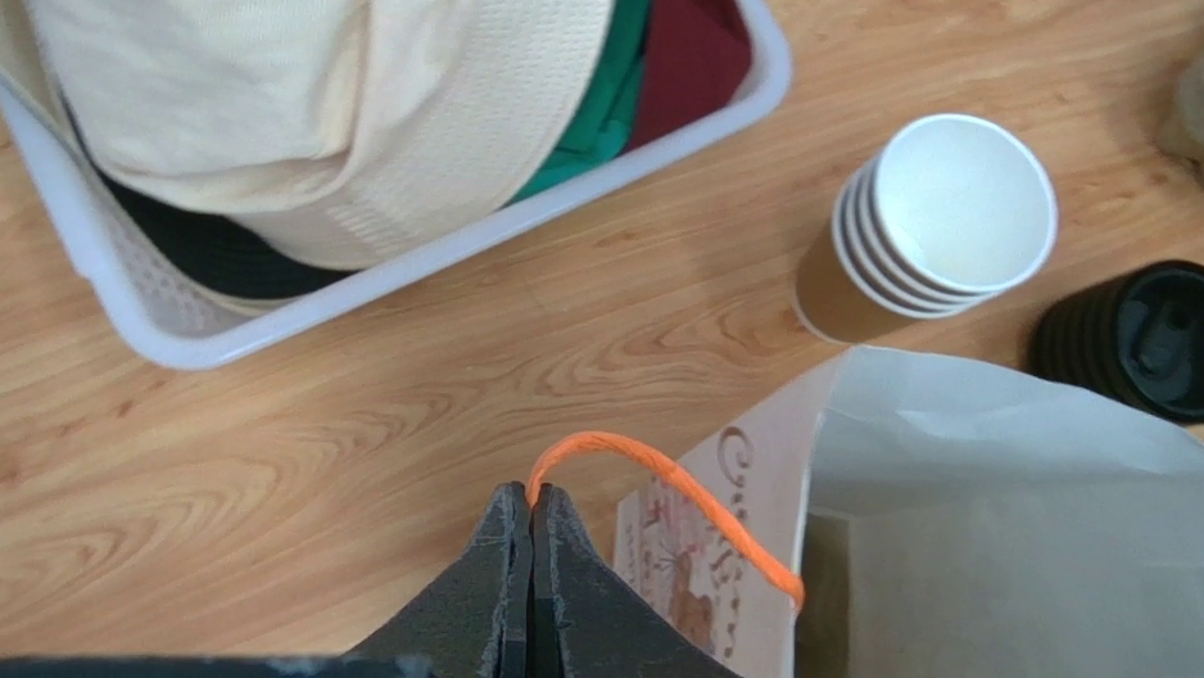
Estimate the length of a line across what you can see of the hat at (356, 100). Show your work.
True size ≈ 20.6 cm
Endpoints: (68, 100), (579, 100)
Apparent size = 579 - 68 = 511 px
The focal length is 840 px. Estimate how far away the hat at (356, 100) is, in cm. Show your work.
Distance from the camera = focal length · true size / apparent size = 840 · 20.6 / 511 = 33.9 cm
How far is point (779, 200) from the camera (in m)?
0.52
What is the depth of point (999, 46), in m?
0.56
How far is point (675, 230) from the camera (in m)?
0.51
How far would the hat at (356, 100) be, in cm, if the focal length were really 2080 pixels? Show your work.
Distance from the camera = focal length · true size / apparent size = 2080 · 20.6 / 511 = 83.9 cm
